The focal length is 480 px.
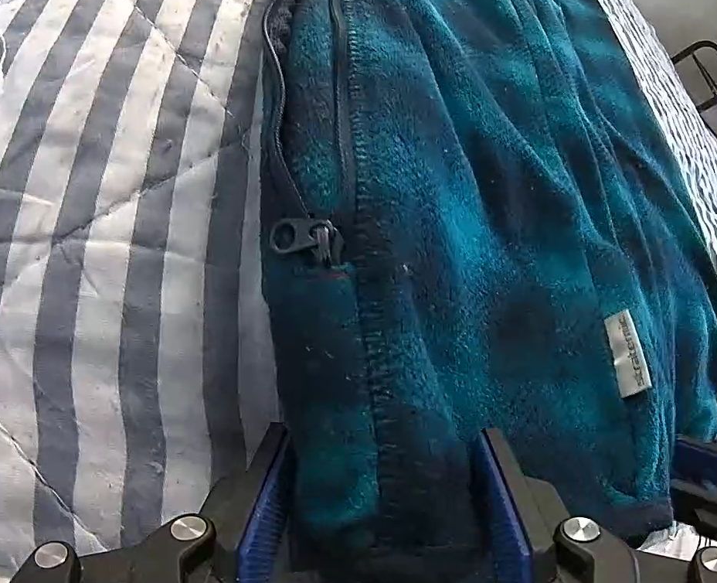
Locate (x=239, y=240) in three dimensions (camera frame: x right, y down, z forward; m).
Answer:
(-0.034, -0.015, 0.132)

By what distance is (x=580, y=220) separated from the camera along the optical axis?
0.16 m

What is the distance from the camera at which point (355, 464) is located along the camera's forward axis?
0.317 feet

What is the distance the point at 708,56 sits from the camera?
1560 mm

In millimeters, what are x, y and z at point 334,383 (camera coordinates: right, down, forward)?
(-5, 20, 102)

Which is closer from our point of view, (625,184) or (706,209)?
(625,184)

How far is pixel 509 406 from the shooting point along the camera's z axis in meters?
0.12

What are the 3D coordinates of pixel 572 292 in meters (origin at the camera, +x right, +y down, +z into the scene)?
(0.069, 0.000, 0.143)

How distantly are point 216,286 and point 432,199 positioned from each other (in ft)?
0.20

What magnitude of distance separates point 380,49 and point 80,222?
9.8 centimetres

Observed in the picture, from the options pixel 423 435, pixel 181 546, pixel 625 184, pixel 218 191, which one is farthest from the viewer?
pixel 625 184

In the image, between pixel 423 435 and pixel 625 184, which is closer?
pixel 423 435

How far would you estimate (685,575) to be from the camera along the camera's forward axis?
60 mm

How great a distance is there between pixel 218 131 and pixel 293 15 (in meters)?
0.05

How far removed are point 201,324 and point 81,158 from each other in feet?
0.19

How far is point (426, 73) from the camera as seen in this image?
5.49 inches

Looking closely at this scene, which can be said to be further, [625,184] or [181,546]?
[625,184]

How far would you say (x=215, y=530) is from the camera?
0.248ft

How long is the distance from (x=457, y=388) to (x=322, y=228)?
0.05 m

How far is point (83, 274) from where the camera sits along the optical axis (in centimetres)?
10.5

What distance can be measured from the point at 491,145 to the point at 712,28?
100.52 inches

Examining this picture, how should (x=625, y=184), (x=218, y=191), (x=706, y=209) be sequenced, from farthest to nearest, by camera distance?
(x=706, y=209) → (x=625, y=184) → (x=218, y=191)

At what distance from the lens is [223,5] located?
15.7 cm
